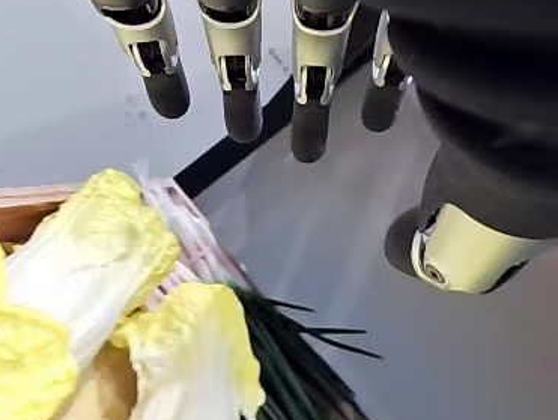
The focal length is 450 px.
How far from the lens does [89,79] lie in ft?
2.22

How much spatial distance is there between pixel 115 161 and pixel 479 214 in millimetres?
630

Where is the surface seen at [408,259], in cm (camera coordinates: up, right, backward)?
(-2.0, 5.1, -17.5)

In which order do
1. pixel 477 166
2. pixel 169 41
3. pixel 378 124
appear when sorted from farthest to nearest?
pixel 378 124 → pixel 169 41 → pixel 477 166

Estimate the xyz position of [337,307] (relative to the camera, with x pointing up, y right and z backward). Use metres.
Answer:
(-0.144, 0.087, -0.671)

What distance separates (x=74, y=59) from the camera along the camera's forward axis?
26.72 inches

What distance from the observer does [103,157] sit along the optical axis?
26.54 inches

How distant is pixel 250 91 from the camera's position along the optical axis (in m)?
0.21

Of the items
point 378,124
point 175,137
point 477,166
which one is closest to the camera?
point 477,166

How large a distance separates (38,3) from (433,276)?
2.401ft

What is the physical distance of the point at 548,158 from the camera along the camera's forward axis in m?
0.08

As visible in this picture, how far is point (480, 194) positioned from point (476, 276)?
1.96 inches

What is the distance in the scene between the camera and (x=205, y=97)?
664mm

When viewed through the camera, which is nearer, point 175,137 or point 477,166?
point 477,166

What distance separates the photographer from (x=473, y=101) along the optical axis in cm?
6.9

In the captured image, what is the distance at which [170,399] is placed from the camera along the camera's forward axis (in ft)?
0.95

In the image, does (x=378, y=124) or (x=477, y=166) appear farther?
(x=378, y=124)

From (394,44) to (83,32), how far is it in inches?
27.72

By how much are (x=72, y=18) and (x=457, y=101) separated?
2.411 ft

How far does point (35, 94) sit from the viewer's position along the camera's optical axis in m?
0.68

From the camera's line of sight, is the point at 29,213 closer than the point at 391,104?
No

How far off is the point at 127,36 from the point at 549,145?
0.435 feet

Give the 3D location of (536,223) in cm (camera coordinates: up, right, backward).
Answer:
(-0.3, 6.3, -10.5)
